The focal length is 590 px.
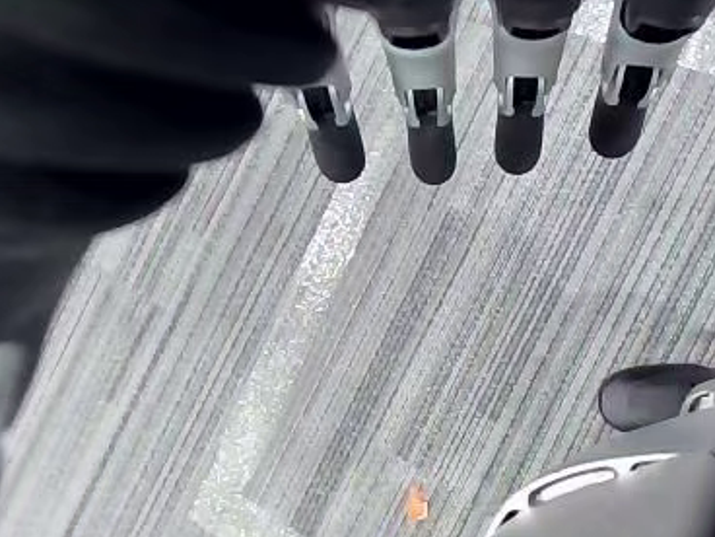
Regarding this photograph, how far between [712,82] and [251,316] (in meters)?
0.55

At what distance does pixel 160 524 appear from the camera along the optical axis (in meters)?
0.72

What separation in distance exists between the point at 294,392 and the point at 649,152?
0.46 meters

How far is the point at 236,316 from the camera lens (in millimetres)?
715

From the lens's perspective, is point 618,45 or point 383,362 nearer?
point 618,45

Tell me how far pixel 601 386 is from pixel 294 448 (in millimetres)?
337

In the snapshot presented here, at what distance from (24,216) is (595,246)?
21.94 inches

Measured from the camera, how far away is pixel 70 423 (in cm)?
79.5

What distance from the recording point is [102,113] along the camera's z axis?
7.1cm

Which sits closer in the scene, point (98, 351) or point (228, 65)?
point (228, 65)

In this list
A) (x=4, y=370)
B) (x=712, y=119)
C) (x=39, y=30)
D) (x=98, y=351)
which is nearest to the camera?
(x=39, y=30)

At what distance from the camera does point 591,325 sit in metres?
0.55

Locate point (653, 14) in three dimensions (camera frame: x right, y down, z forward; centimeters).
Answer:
(5.0, -4.3, 9.3)

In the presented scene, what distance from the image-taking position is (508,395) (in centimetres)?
57.2

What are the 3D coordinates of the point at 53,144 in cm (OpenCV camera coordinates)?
(-3.4, -1.4, 7.1)

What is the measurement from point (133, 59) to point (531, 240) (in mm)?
555

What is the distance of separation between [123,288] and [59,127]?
76.4cm

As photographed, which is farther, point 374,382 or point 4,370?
point 374,382

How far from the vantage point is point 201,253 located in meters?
0.75

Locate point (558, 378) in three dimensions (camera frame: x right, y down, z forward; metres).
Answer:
(0.197, 0.107, 0.554)

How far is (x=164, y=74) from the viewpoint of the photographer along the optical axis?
7.1cm

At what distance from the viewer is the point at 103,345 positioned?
2.590ft

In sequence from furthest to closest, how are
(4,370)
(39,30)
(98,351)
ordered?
(98,351) > (4,370) > (39,30)
